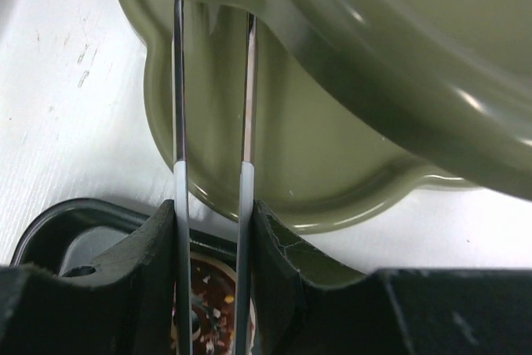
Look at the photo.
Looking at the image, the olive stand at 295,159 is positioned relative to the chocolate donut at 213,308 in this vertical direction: up.
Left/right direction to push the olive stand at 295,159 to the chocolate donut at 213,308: left.
